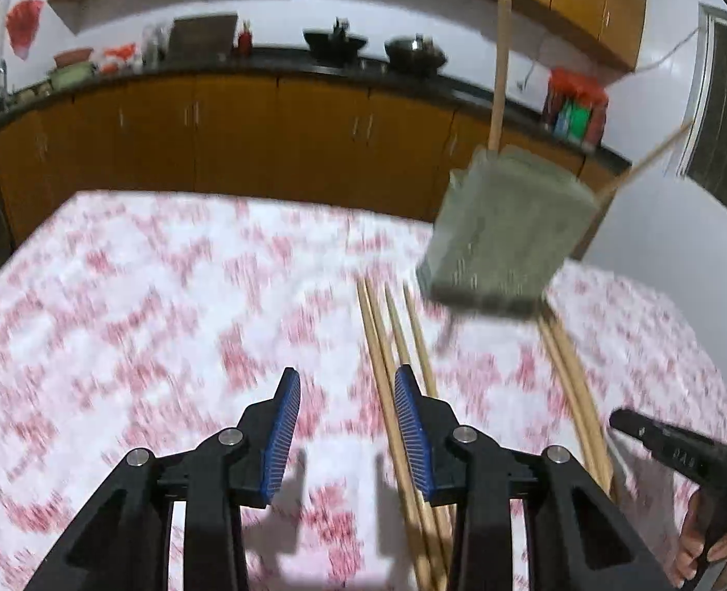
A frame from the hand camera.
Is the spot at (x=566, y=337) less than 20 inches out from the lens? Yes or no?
yes
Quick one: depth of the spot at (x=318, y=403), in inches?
7.6 inches
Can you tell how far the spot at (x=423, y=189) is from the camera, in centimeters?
143.9 centimeters
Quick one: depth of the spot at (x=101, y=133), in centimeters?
103.7 centimeters
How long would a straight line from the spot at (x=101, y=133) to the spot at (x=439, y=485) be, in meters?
1.856 meters
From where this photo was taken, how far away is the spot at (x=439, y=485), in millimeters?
64 millimeters
